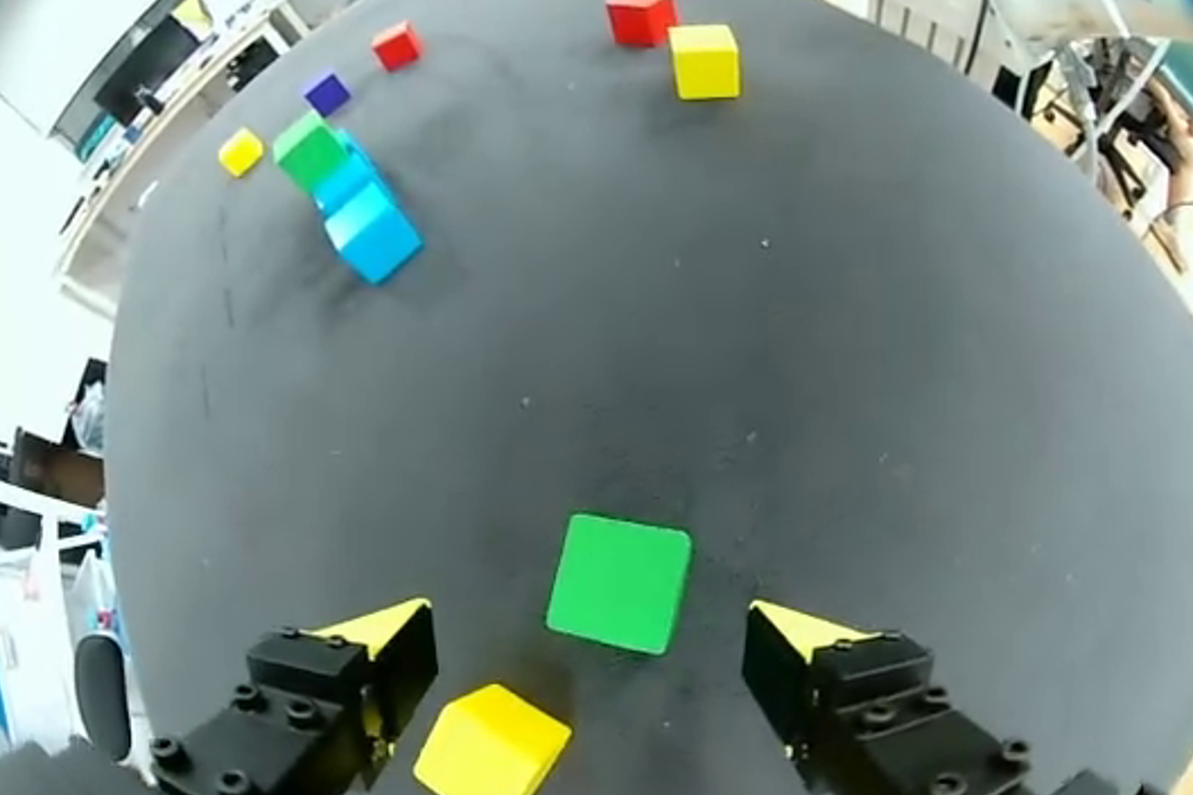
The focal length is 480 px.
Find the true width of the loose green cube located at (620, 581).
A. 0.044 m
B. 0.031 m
B
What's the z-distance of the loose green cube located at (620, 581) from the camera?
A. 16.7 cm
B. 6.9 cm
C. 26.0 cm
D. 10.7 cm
D
